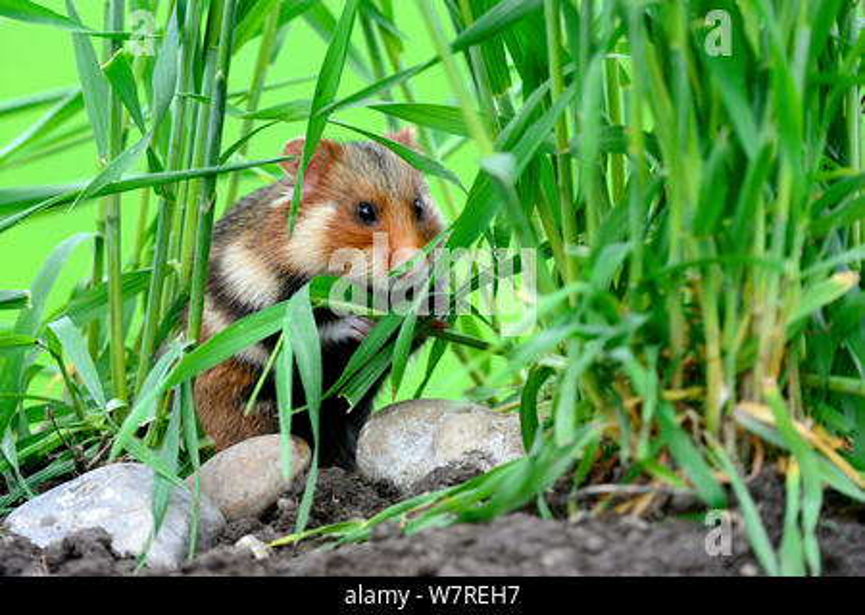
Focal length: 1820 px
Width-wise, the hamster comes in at 94 mm.
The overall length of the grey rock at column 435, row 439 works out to 77 mm.
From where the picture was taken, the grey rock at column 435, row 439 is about 862 mm away.
